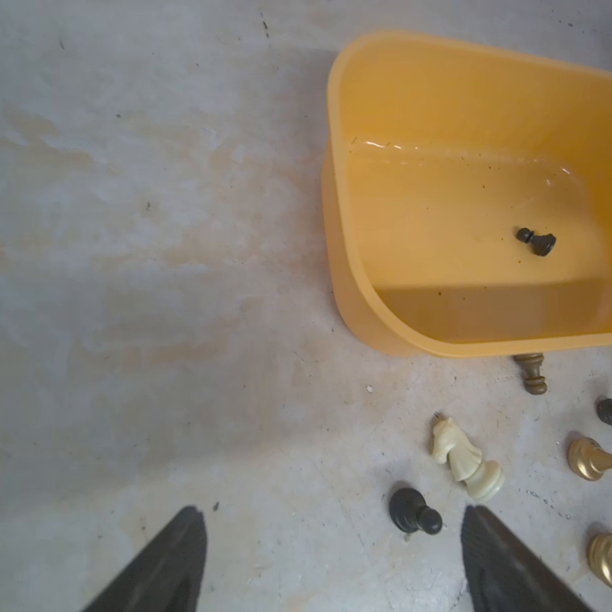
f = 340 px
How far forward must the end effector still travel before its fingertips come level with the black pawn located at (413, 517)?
5.2 centimeters.
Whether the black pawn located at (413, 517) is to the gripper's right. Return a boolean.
True
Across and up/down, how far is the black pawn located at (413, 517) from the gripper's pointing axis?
Right 4.6 centimeters / down 7.6 centimeters.
